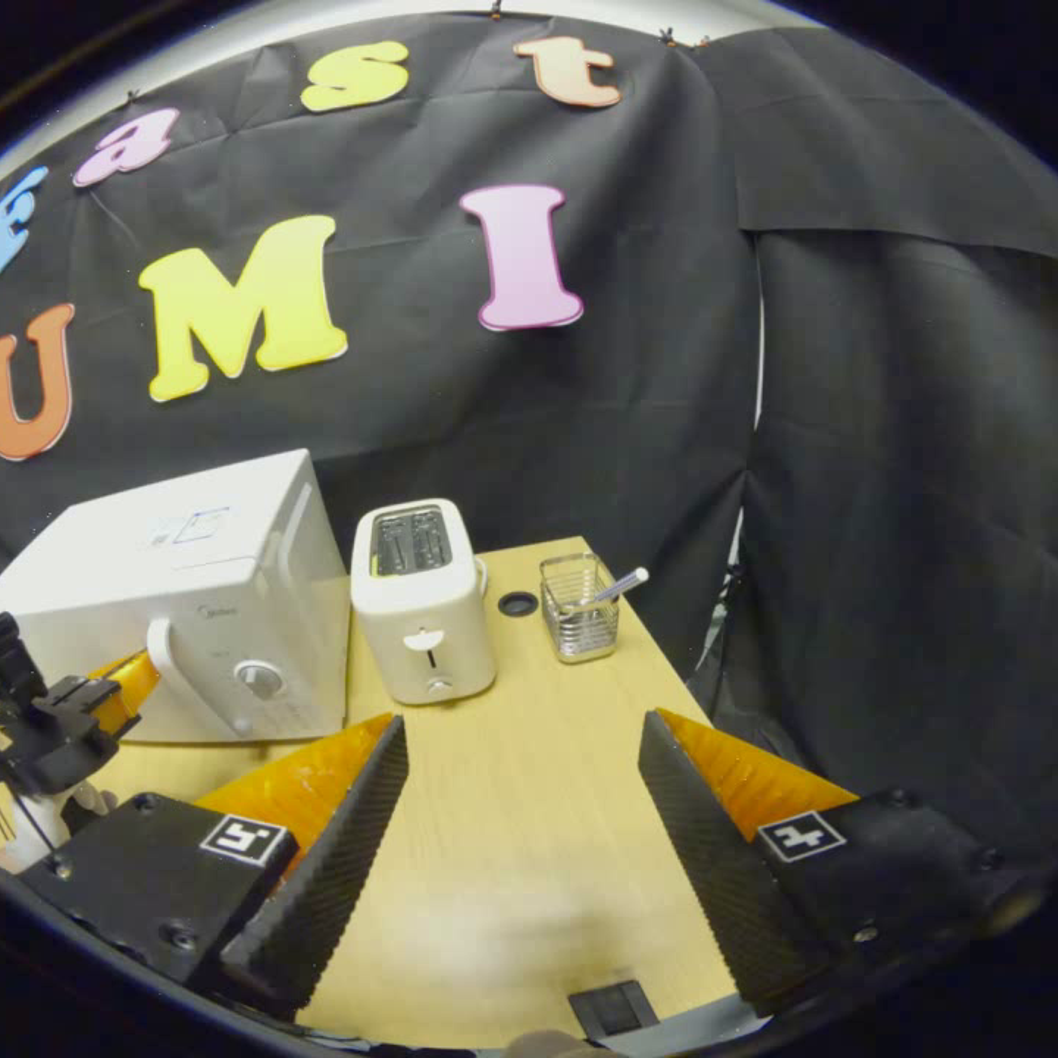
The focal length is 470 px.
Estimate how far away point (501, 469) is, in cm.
81.0
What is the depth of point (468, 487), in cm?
81.5
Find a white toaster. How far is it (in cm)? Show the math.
Pixel: (418, 575)
Edges: (355, 608), (482, 595)
Span in the image = sqrt((482 - 355)^2 + (608 - 595)^2) = 128 px
Physical span ≈ 12.3 cm
Depth = focal length * physical span / span in the image = 470 * 12.3 / 128 = 45.2 cm
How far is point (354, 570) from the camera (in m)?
0.48
